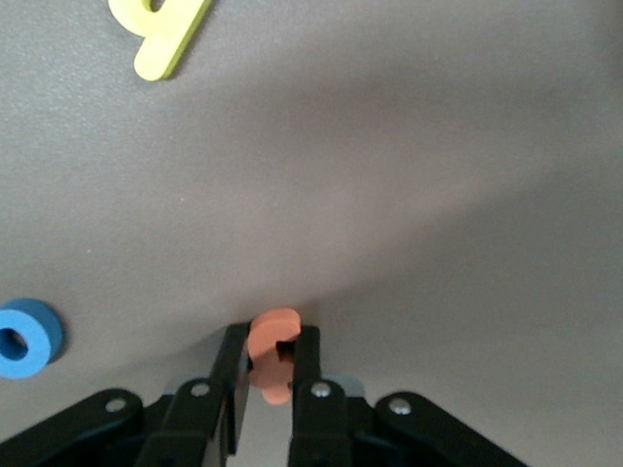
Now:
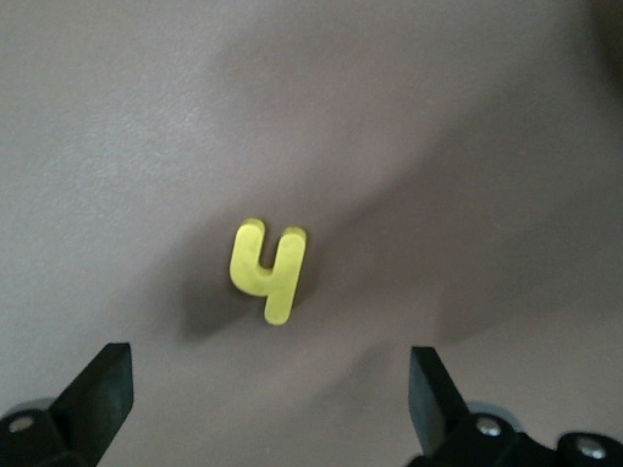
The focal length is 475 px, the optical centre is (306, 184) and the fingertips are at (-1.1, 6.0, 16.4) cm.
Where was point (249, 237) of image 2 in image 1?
out of view
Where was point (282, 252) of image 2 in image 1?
out of view
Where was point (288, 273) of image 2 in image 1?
[179, 17]
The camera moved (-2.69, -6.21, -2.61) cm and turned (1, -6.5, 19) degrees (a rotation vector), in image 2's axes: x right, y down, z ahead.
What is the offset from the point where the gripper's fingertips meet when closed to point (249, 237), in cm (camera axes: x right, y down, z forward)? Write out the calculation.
In image 1: out of view, so can't triangulate
Estimated depth ≈ 15.7 cm
Right of the camera = (x - centre x) · depth / focal length = (249 - 306) · 15.7 / 475 = -1.9 cm
Down from the camera = (y - centre y) · depth / focal length = (237 - 184) · 15.7 / 475 = 1.8 cm
Offset = (right, down, depth) - fingertips = (-1.9, 1.8, 15.7) - (-1.1, 6.0, 16.4) = (-0.8, -4.2, -0.7) cm
Between the fingers? no
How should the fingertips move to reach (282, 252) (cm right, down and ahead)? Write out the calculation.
In image 1: out of view, so can't triangulate
Estimated depth ≈ 15.9 cm
Right of the camera = (x - centre x) · depth / focal length = (282 - 306) · 15.9 / 475 = -0.8 cm
Down from the camera = (y - centre y) · depth / focal length = (252 - 184) · 15.9 / 475 = 2.3 cm
Offset = (right, down, depth) - fingertips = (-0.8, 2.3, 15.9) - (-1.1, 6.0, 16.4) = (0.3, -3.7, -0.5) cm
Between the fingers? no
